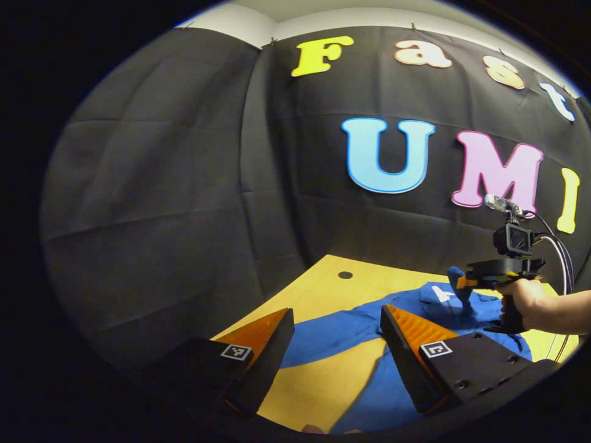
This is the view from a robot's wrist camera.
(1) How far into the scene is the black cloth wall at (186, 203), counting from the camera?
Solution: around 30.2 cm
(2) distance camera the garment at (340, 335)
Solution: around 17.6 cm
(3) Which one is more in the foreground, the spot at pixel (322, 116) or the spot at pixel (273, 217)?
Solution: the spot at pixel (322, 116)
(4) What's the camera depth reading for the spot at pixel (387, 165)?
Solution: around 24.6 cm
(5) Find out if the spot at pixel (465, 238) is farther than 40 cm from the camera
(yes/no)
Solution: no
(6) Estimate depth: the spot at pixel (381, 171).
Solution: around 25.2 cm
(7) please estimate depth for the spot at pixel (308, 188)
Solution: around 31.5 cm
